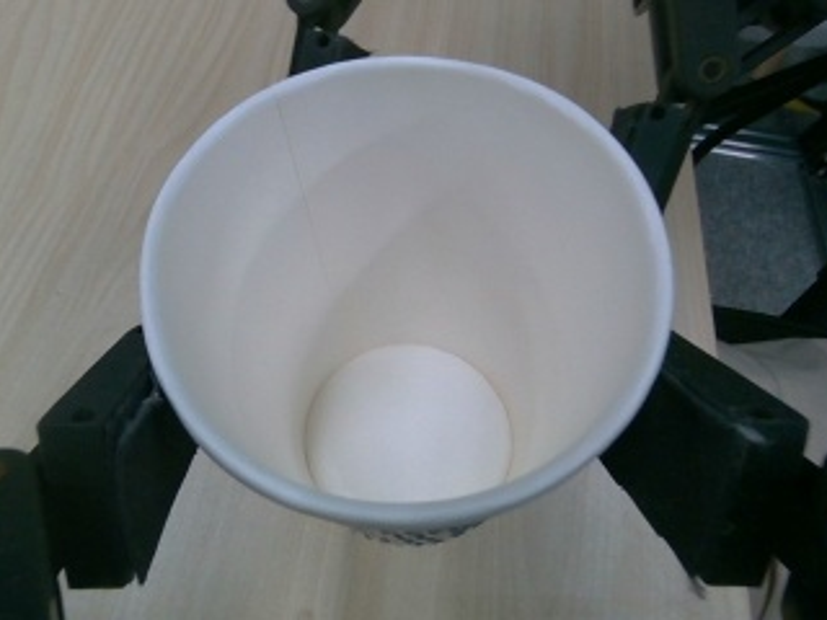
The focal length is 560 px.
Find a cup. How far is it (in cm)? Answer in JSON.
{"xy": [409, 277], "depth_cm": 12.9}
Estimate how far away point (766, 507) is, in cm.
6.6
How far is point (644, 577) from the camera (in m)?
0.20
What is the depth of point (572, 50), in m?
0.33
